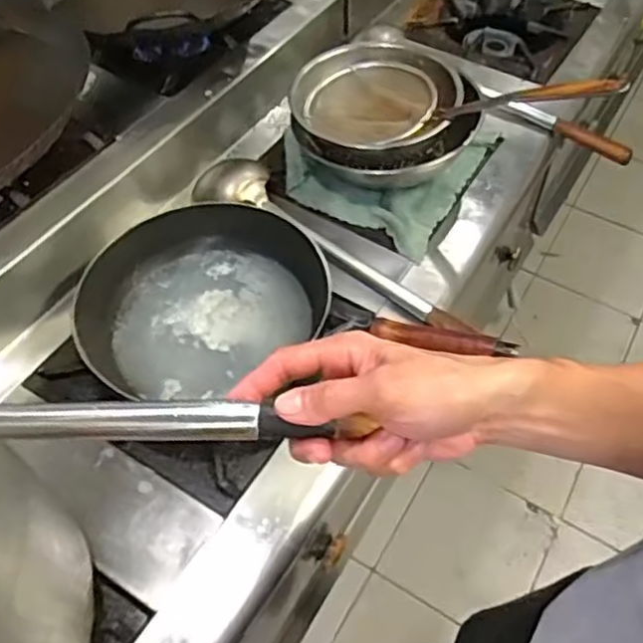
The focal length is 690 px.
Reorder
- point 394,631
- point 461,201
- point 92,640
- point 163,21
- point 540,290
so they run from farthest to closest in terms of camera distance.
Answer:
point 540,290 → point 394,631 → point 461,201 → point 163,21 → point 92,640

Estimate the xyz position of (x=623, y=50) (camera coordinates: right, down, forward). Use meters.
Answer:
(0.632, -0.567, 1.359)

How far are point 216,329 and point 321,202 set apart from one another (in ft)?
0.906

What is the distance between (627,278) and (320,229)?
126.9cm

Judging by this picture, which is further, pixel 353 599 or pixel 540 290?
pixel 540 290

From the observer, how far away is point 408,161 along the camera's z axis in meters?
0.920

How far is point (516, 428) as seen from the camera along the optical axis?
40.9 cm

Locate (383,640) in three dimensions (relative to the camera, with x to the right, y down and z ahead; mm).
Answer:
(128, 629, 1441)

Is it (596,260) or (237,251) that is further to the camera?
(596,260)

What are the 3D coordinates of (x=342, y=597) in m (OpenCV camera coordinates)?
(0.047, 0.554, 1.466)

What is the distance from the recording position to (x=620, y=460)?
0.442 meters

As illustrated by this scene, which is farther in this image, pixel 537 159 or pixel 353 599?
pixel 353 599

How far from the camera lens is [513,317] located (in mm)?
1780

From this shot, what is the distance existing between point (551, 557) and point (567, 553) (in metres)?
0.036

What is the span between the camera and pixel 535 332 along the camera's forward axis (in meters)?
1.748

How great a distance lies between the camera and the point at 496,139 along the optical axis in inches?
42.18

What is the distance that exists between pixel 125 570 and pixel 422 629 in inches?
35.54

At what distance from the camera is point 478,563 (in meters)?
1.516

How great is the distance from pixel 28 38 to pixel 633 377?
873mm

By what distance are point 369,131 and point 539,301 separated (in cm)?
101.8

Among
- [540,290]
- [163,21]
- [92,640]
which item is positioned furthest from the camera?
[540,290]

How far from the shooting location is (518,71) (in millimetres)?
1184

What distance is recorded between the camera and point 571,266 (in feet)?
6.262
